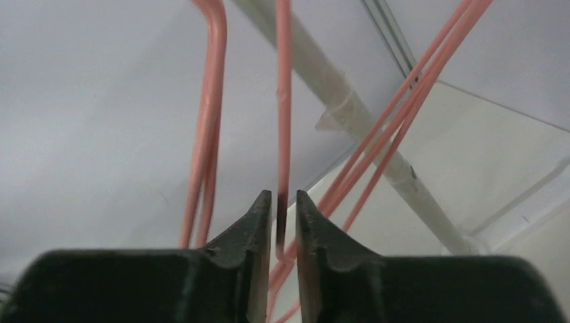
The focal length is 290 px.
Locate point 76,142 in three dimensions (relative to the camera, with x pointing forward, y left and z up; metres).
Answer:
(0.557, 0.409, 0.038)

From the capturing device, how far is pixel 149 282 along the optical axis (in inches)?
1.24

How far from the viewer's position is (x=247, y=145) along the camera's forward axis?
67.0cm

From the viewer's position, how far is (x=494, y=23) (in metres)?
0.376

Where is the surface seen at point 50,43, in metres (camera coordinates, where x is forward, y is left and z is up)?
(0.466, 0.386, 0.192)

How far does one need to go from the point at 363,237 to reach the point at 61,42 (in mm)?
610

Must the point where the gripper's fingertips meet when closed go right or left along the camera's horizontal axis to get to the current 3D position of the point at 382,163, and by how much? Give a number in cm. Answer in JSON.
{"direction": "right", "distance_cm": 7.0}

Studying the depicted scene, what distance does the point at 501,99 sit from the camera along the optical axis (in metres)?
0.481

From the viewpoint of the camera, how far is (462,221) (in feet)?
1.418

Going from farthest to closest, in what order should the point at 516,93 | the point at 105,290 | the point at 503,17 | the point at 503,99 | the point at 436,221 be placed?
the point at 503,99 → the point at 516,93 → the point at 503,17 → the point at 436,221 → the point at 105,290

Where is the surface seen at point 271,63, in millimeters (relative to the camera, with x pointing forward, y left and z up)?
(588, 32, 199)

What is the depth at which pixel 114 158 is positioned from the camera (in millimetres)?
594

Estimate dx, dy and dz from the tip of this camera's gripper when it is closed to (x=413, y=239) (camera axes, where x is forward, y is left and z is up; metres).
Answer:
(0.315, -0.204, -0.109)

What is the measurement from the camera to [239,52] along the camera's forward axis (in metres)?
0.558

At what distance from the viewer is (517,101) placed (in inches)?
17.82

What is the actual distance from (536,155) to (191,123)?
597 millimetres

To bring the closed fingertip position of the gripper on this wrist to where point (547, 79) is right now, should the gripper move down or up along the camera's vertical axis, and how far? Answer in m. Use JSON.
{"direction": "up", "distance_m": 0.123}

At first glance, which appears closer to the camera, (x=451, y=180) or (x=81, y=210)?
(x=451, y=180)

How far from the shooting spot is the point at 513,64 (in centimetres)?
40.0

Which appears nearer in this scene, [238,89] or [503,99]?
[503,99]

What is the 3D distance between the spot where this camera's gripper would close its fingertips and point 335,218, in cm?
46.6

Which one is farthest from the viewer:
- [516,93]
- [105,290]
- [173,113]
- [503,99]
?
[173,113]

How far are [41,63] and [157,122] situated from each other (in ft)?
0.657

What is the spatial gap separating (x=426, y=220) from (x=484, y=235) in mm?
176

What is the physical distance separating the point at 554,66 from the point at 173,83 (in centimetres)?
58.0

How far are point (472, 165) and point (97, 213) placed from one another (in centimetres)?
76.1
